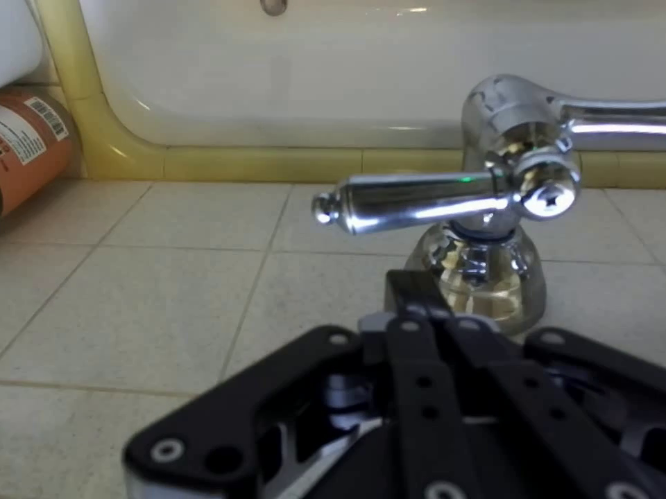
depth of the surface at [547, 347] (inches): 4.6
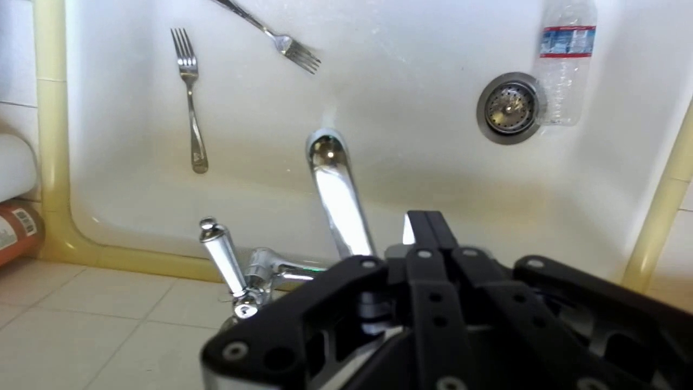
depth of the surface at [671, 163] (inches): 19.0
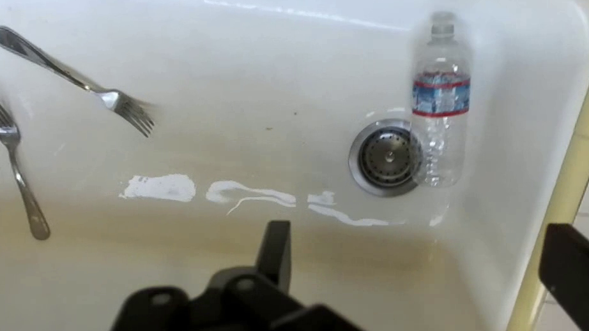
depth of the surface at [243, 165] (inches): 25.0
